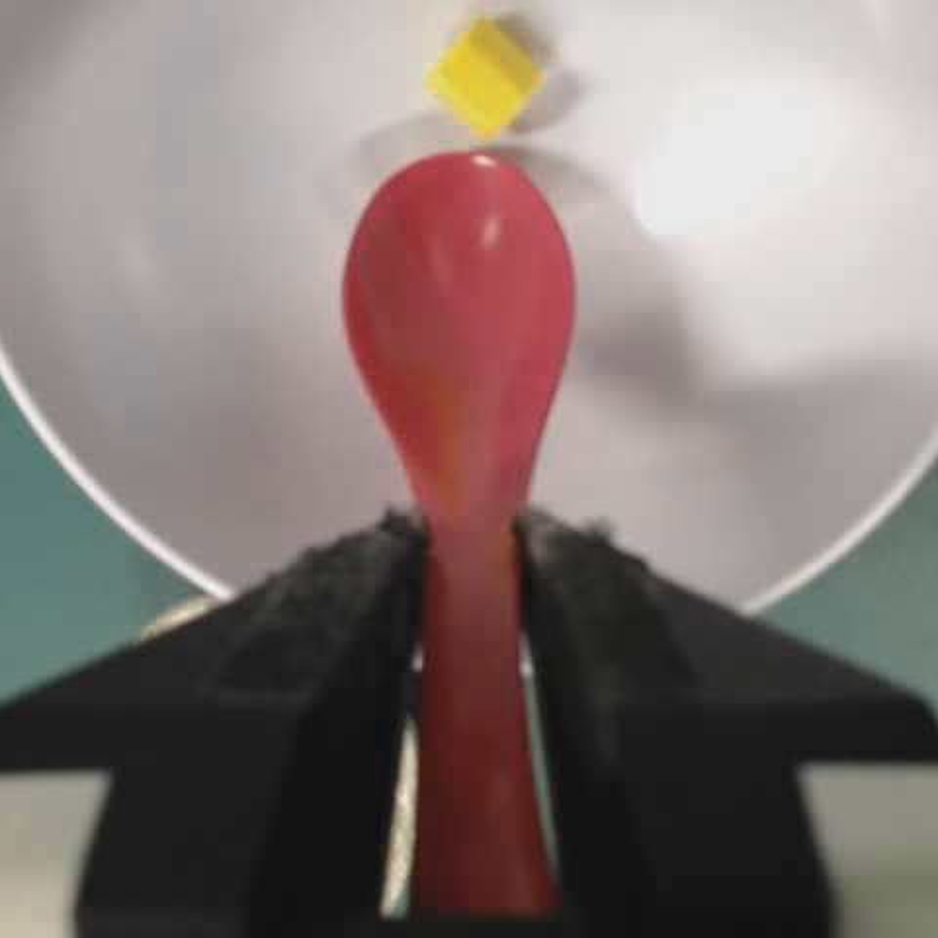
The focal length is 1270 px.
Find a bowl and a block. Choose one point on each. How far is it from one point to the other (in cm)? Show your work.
Bowl: pixel (815, 294), depth ≈ 21.4 cm
Block: pixel (485, 75), depth ≈ 22.1 cm
Gap across the image ≈ 6.8 cm
Depth gap = 22.1 - 21.4 = 0.7 cm
Straight-line distance = sqrt(gap across the image^2 + depth gap^2) = sqrt(6.8^2 + 0.7^2) = 6.8 cm
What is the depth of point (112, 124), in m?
0.210
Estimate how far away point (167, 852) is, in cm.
6.9
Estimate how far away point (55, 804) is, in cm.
7.2
